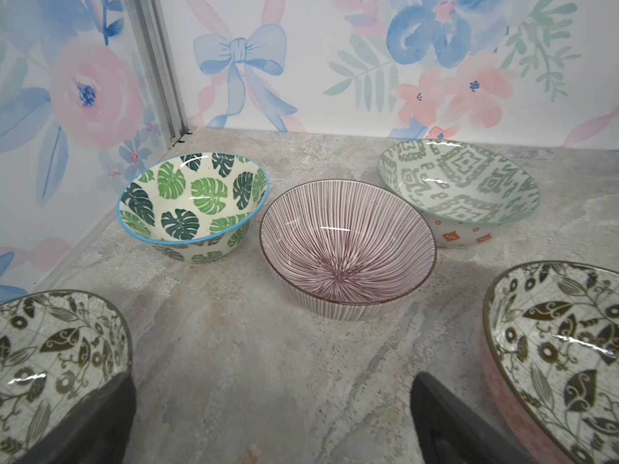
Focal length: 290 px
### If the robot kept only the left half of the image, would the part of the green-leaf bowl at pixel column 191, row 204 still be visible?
yes

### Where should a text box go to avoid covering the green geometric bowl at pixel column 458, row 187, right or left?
left

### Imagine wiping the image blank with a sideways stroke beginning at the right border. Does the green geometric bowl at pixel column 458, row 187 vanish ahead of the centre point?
yes

